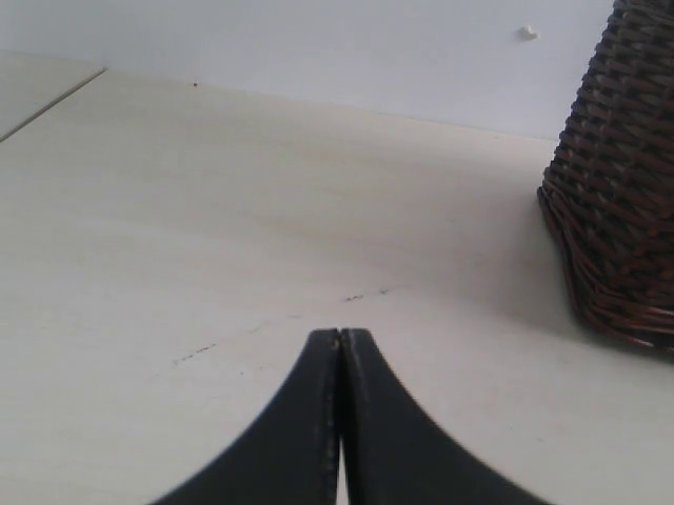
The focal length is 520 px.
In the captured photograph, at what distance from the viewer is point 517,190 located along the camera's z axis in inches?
20.85

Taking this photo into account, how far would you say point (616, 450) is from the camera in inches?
11.74

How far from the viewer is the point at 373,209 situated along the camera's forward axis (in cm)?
47.4

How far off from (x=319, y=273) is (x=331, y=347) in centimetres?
29.1

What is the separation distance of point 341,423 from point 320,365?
0.01 meters

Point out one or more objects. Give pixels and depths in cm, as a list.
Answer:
- basket (621,179): 35.3 cm

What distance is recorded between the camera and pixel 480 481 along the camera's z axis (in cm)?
6.2

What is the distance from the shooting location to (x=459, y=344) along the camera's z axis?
0.35 metres

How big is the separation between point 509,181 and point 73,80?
517 mm

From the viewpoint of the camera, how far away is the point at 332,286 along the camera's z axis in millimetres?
384

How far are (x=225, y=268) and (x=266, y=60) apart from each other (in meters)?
0.34

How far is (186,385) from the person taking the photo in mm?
302

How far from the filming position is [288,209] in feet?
1.51

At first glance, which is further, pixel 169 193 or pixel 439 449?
pixel 169 193

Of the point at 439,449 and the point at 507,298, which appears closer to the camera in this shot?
the point at 439,449

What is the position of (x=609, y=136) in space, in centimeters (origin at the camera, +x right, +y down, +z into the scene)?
(20.0, -6.8, 38.3)

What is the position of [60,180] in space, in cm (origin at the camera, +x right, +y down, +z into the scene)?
(-23.8, -4.2, 45.4)
